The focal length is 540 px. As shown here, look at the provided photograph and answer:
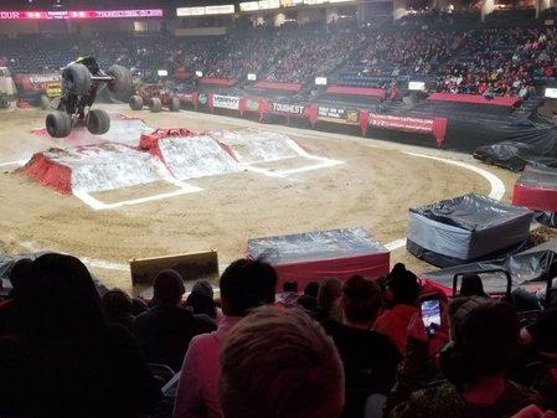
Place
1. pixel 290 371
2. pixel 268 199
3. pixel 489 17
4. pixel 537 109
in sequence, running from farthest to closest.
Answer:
pixel 489 17 > pixel 537 109 > pixel 268 199 > pixel 290 371

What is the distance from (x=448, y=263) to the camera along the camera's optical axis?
39.6 feet

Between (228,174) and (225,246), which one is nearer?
(225,246)

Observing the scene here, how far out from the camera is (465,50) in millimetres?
33367

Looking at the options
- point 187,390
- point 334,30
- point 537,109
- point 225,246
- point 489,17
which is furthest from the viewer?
point 334,30

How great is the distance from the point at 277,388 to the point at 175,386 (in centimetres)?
163

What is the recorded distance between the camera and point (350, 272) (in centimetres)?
1044

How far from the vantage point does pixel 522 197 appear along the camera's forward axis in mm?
14569

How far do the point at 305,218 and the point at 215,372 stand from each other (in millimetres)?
12892

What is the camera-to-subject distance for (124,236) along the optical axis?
45.5ft

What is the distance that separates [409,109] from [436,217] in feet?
56.8

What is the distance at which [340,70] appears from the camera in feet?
127

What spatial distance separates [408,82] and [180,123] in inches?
546

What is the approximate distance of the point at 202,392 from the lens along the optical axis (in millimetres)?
2393

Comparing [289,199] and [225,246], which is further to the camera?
[289,199]

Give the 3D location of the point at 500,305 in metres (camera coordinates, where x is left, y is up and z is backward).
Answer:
(-0.96, -0.42, -2.37)

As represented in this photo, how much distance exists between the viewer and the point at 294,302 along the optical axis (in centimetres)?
631

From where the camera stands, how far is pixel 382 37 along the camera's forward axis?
130 feet

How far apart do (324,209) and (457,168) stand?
24.8 feet

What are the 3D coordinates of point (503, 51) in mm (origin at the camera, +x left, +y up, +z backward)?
(-12821, 9014, -31290)

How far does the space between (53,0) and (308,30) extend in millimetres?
26646

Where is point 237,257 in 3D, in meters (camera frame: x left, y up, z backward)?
(0.98, -1.15, -12.70)

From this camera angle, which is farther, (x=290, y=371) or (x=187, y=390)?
(x=187, y=390)
